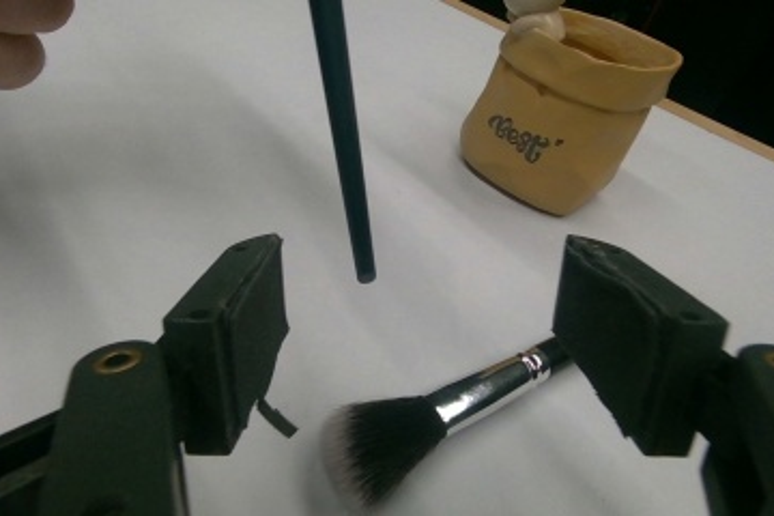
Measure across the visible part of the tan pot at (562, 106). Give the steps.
Real size ≈ 7.3 cm
Edge pixels: (488, 80), (634, 139)
Size in pixels = √((634 - 488)² + (139 - 80)²) = 157 px
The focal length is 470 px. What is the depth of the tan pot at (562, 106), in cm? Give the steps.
Distance from the camera = focal length · real size / size in pixels = 470 · 7.3 / 157 = 21.9 cm
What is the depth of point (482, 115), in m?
0.235
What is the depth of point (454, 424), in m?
0.135
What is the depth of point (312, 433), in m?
0.137
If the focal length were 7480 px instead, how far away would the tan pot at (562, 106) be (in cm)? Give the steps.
Distance from the camera = focal length · real size / size in pixels = 7480 · 7.3 / 157 = 347.8 cm
